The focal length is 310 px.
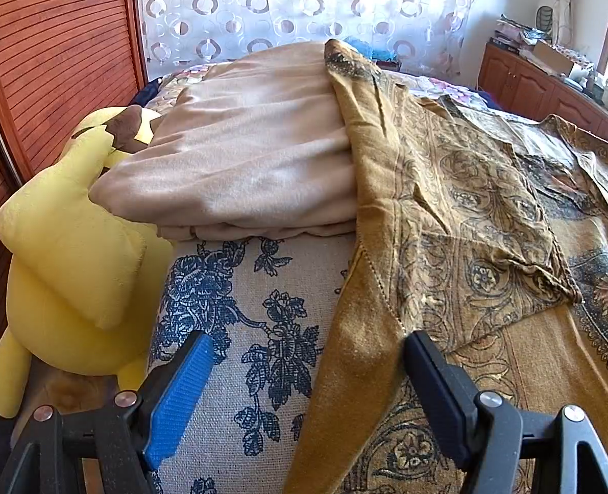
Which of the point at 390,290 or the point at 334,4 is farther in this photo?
the point at 334,4

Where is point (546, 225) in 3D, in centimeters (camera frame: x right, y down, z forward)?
(15.7, -1.5, 16.2)

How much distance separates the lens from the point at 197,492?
0.254 feet

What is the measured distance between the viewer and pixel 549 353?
4.36 inches

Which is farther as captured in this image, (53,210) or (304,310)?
(53,210)

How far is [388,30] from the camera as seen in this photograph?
1642mm

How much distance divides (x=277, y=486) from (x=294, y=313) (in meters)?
0.069

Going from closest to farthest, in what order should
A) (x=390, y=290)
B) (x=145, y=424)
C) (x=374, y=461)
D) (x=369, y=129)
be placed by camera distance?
(x=145, y=424), (x=374, y=461), (x=390, y=290), (x=369, y=129)

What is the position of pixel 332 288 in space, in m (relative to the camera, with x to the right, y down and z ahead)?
(0.012, 0.018, 0.135)

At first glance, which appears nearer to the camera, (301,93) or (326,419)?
(326,419)

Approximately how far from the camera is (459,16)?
1.482m

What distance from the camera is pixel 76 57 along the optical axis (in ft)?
1.773

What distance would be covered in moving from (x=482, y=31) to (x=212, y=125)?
239.3 centimetres

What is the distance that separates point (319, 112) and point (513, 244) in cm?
13.6

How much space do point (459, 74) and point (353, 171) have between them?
2.344m

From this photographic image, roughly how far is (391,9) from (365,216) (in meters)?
2.119

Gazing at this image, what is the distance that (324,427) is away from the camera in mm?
90

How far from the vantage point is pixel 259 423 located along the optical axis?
97mm

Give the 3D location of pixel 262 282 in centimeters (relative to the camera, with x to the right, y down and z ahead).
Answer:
(-1.8, 1.6, 13.7)

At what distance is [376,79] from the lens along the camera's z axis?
204 millimetres

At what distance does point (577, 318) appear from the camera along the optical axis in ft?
0.401

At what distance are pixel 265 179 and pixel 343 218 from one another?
40mm

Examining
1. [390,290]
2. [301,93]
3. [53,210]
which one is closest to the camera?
[390,290]
